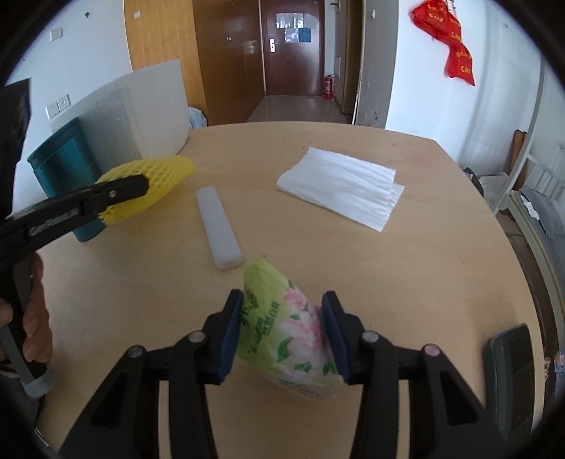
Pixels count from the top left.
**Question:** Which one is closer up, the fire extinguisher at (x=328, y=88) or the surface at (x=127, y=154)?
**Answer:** Closer: the surface at (x=127, y=154)

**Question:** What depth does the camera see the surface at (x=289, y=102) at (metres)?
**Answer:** Estimated at 2.90 metres.

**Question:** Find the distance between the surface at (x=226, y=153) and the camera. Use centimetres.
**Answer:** Looks like 29 centimetres.

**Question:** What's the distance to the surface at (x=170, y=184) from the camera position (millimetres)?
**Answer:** Roughly 187 millimetres.

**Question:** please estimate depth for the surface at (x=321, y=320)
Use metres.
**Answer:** Close to 0.10 metres.

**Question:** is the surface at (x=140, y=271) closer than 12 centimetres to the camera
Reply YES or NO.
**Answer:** NO.

